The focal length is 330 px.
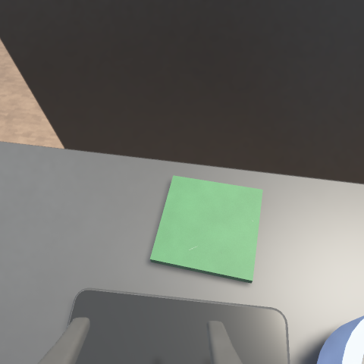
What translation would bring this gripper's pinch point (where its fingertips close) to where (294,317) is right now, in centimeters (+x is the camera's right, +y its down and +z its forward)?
(9.4, 4.4, 11.6)

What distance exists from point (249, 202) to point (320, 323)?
10.2 cm

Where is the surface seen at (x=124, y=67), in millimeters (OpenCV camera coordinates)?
(-121, -239, 677)

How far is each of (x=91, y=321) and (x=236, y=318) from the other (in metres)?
0.104

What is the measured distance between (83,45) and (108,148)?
1.138 ft

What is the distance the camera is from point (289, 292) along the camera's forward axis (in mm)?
247

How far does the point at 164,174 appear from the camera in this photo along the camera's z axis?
0.309m

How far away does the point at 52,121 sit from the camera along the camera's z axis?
88.3 cm

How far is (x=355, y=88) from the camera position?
62.4 centimetres

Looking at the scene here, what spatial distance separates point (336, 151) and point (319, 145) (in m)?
0.045

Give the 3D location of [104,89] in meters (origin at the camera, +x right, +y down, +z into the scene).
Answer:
(-0.176, -0.211, 0.743)

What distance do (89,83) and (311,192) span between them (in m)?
0.598

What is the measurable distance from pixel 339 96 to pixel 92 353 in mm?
628

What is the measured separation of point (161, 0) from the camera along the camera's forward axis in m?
0.542

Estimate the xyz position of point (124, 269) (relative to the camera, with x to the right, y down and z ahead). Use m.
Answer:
(-0.047, 0.071, 0.262)

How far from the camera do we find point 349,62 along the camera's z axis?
0.581 m

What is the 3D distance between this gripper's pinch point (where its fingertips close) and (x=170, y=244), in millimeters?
142

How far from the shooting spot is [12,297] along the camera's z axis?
25.5 cm

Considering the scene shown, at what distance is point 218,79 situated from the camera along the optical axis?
2.170ft

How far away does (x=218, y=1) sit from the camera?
52.7 cm
